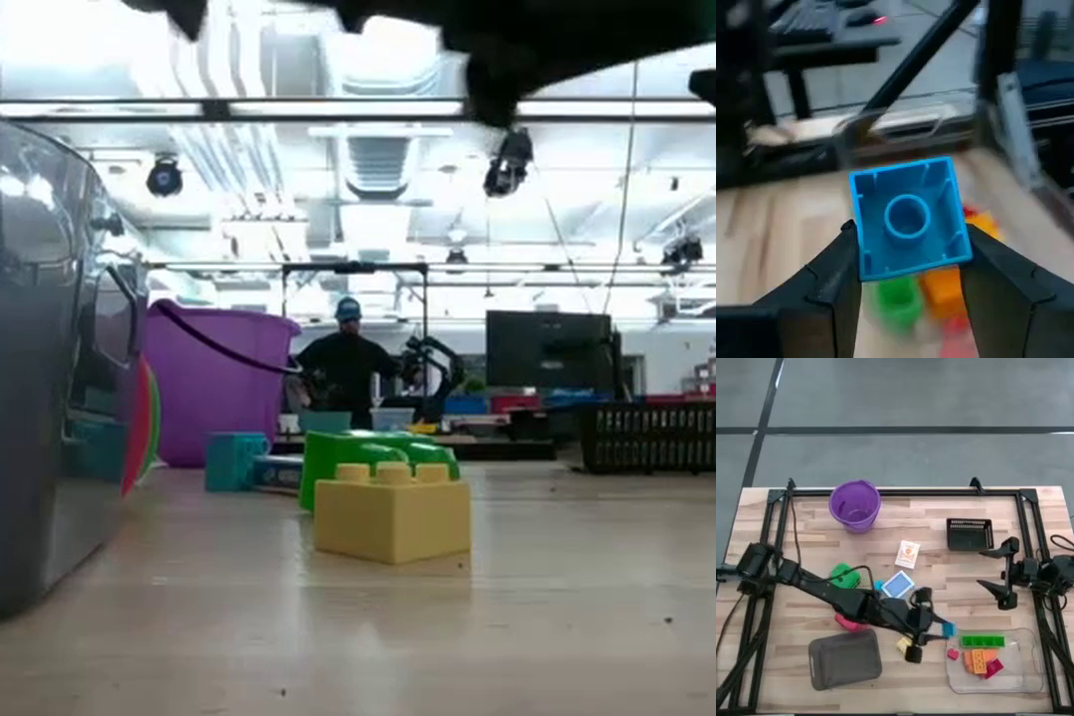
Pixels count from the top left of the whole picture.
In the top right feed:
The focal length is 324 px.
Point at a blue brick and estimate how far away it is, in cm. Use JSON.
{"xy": [908, 218], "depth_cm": 10.2}
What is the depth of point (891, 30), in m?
0.842
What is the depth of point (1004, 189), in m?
0.393
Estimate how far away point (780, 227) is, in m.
0.368
